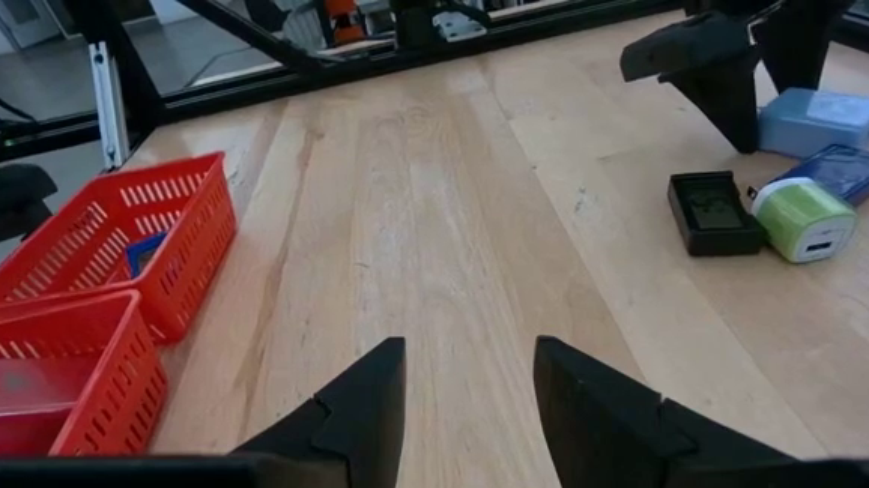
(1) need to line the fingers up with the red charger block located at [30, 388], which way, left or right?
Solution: left
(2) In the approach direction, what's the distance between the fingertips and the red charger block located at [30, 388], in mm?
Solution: 84 millimeters
